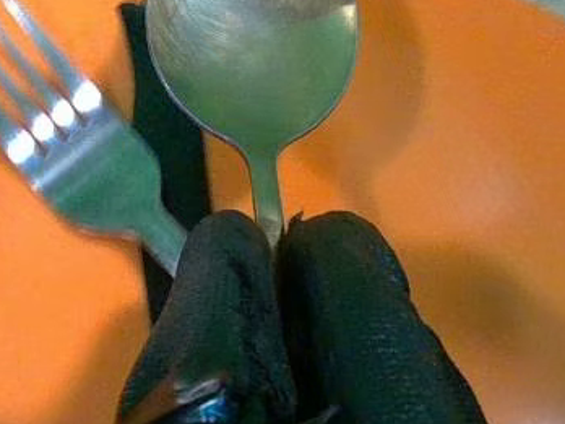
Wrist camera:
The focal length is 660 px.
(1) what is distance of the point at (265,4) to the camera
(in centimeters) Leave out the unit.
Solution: 12.0
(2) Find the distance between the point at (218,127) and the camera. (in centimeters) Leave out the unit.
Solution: 12.4
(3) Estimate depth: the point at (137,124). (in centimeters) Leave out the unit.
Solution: 15.0
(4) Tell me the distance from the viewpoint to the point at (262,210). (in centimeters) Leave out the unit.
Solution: 12.6
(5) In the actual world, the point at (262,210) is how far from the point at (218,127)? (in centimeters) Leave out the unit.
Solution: 1.8
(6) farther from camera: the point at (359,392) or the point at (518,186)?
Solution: point at (518,186)
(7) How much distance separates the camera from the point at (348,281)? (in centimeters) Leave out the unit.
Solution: 7.8
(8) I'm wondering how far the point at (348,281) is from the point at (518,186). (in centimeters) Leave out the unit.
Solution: 8.1
